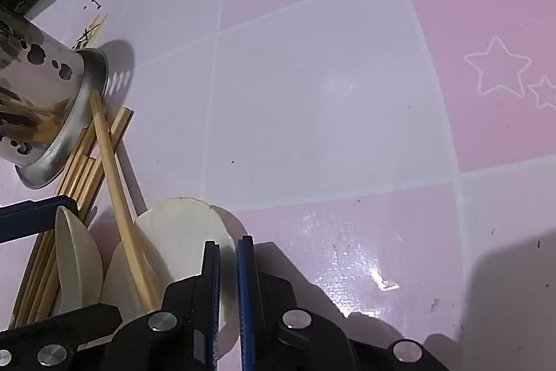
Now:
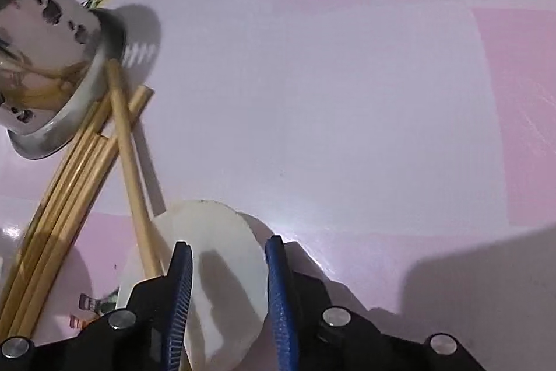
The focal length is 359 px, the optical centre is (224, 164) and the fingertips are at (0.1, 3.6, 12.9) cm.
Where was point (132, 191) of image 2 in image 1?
[115, 200]
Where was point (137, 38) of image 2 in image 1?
[116, 69]
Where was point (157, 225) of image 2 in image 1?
[140, 226]
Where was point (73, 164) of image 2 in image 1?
[67, 185]
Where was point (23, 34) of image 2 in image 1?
[20, 80]
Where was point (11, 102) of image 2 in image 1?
[11, 136]
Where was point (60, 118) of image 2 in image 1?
[57, 148]
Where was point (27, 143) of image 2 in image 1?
[32, 175]
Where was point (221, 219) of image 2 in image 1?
[198, 215]
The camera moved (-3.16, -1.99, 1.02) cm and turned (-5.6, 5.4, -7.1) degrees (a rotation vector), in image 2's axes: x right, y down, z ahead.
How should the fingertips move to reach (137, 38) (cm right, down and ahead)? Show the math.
Match in image 1: (116, 69)
Lens distortion: small
With the camera's turn undone = (116, 69) rotated by (5.6, -5.4, 7.1) degrees = (89, 11)
Parallax in x = 89 - 137 = -48 px
Pixels from centre = 89 - 224 = -135 px
Depth = (focal length * move right - pixels from centre * move ahead) / parallax = (359 * (-3.16) - (-135) * 1.02) / (-48) = (-1134.44 - (-137.7)) / (-48) = -996.74 / (-48) = 20.8 cm
Right of the camera: about -5.4 cm
Down from the camera: about -7.7 cm
Offset = (right, down, depth) - fingertips = (-5.4, -7.7, 20.8) - (0.1, 3.6, 12.9) = (-5.5, -11.3, 7.9) cm
If I closed now, would that point be between the fingertips? no
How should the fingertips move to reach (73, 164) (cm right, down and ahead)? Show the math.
Match in image 1: (67, 185)
Lens distortion: noticeable, but triangulation still works here
With the camera's turn undone = (67, 185) rotated by (5.6, -5.4, 7.1) degrees = (25, 127)
Parallax in x = 25 - 73 = -48 px
Pixels from centre = 25 - 224 = -199 px
Depth = (focal length * move right - pixels from centre * move ahead) / parallax = (359 * (-3.16) - (-199) * 1.02) / (-48) = (-1134.44 - (-202.98)) / (-48) = -931.46 / (-48) = 19.4 cm
Right of the camera: about -8.7 cm
Down from the camera: about 0.0 cm
Offset = (right, down, depth) - fingertips = (-8.7, 0.0, 19.4) - (0.1, 3.6, 12.9) = (-8.8, -3.6, 6.5) cm
If I closed now, would that point be between the fingertips? no
